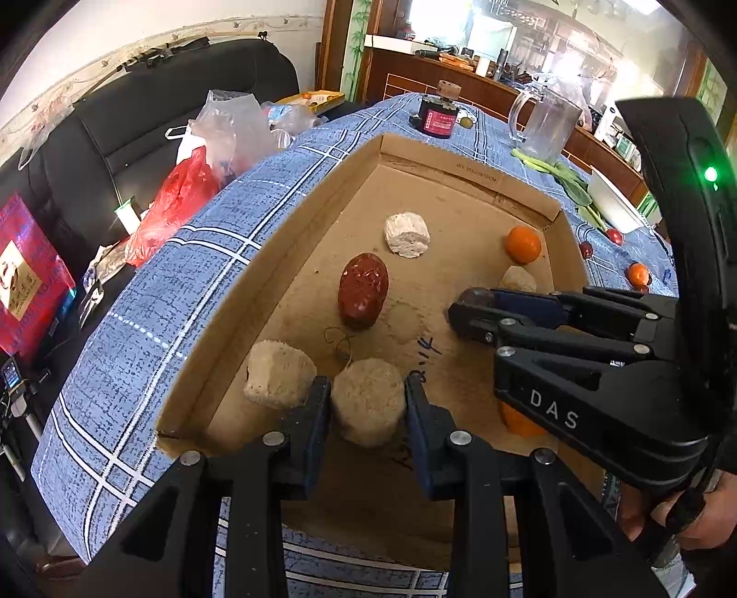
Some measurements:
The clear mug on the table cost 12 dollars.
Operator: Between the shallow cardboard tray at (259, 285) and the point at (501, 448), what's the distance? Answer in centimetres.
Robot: 15.6 centimeters.
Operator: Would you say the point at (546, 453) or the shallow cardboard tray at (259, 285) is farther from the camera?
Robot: The shallow cardboard tray at (259, 285).
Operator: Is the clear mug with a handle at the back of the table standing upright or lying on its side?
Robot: Standing upright
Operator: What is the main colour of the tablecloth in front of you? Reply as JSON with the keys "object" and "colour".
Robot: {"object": "tablecloth", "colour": "blue"}
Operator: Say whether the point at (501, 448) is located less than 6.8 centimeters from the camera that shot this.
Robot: No.
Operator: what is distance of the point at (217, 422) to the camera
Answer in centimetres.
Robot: 11.8 centimeters.
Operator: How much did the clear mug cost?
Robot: The clear mug cost 12 dollars.
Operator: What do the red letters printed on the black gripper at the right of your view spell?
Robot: The letters spell DAS, but they are white, not red.
